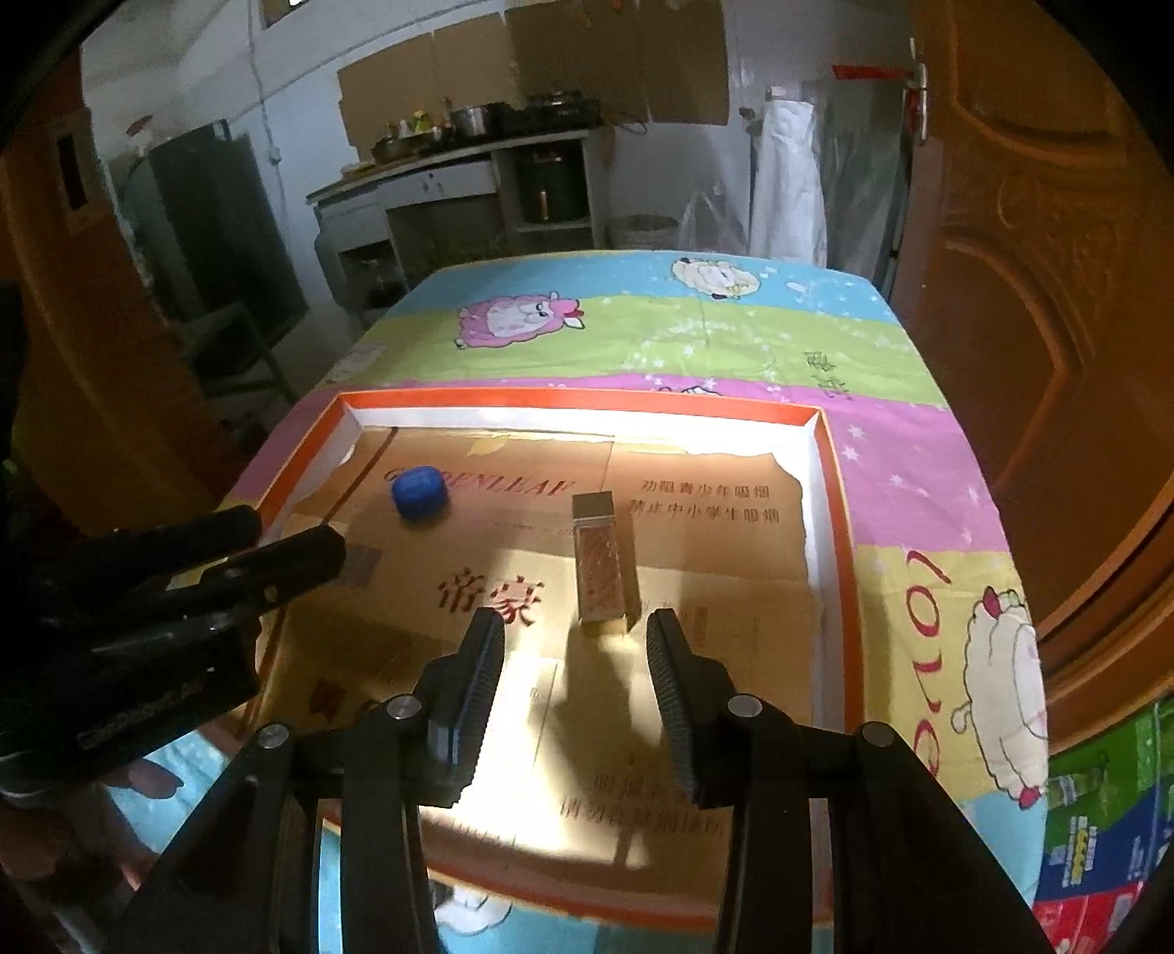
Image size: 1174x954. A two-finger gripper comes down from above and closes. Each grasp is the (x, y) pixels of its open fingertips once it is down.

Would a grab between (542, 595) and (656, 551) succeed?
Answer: Yes

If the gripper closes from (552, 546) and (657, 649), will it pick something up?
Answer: No

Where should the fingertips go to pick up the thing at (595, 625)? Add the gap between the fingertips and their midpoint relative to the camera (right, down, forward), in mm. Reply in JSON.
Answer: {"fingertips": [[555, 575], [644, 567]], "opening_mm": 38, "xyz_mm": [9, 29, 190]}

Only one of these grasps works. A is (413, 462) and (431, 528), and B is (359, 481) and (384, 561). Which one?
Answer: A

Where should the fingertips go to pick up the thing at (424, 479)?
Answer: [[379, 517], [461, 470]]

